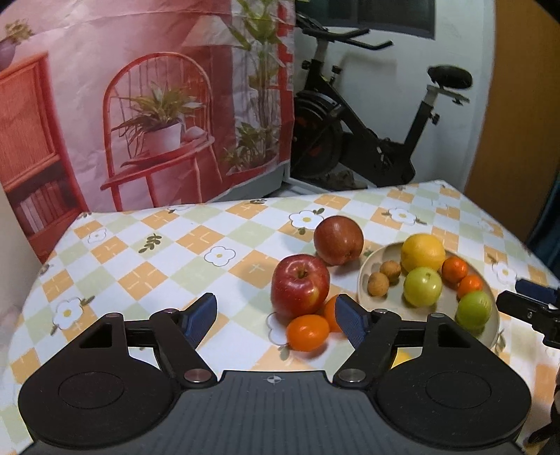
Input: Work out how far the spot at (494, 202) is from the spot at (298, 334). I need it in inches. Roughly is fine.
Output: 34 in
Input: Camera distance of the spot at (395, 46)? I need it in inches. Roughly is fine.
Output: 39 in
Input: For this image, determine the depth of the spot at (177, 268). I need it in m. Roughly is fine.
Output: 0.34 m
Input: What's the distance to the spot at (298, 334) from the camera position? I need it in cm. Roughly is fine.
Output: 23 cm
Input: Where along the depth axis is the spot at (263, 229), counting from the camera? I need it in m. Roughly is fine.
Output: 0.41 m
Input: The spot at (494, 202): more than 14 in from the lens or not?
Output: Yes
